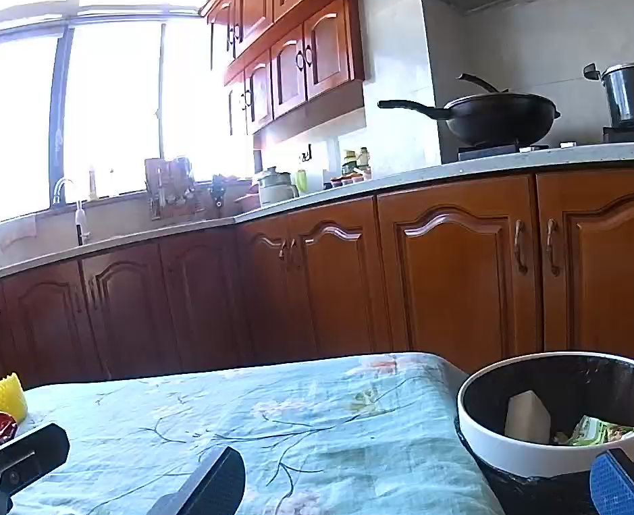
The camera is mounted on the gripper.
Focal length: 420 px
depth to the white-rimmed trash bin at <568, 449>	21 centimetres
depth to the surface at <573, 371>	37 centimetres
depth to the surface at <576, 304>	69 centimetres
